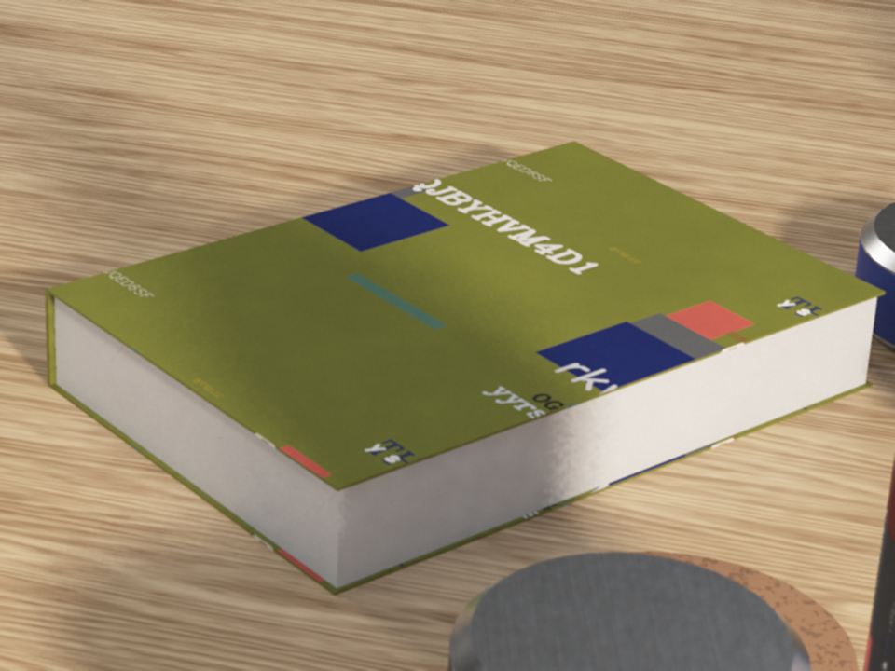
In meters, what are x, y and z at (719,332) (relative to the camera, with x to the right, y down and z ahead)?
(0.086, -0.001, 0.822)

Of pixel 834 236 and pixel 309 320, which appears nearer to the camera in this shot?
pixel 309 320

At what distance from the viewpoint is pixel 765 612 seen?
53.7cm

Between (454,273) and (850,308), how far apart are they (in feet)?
0.429

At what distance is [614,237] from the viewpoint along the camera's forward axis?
88.4cm

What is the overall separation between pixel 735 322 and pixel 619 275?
48 mm

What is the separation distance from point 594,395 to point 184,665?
0.512 feet

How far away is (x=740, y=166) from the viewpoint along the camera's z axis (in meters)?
1.037

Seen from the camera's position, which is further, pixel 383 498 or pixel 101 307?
pixel 101 307

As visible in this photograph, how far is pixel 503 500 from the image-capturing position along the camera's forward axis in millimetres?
773

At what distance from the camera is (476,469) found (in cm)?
76.0

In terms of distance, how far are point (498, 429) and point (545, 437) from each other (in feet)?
0.073

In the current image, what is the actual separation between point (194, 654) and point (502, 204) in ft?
0.828

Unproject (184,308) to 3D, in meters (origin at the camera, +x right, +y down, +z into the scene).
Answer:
(-0.084, -0.009, 0.820)

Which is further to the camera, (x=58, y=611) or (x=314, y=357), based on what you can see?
(x=314, y=357)

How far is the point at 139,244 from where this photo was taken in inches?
37.19

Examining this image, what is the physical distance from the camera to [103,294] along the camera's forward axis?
825 millimetres

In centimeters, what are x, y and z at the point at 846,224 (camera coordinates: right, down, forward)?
(15.3, -4.3, 99.1)

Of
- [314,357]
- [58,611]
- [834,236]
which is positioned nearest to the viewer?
[58,611]

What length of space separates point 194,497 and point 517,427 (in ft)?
0.335

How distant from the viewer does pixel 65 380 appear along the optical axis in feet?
2.748

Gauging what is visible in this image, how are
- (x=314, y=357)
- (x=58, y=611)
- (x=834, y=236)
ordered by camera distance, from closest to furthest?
(x=58, y=611)
(x=314, y=357)
(x=834, y=236)

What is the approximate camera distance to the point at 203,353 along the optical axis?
2.599ft
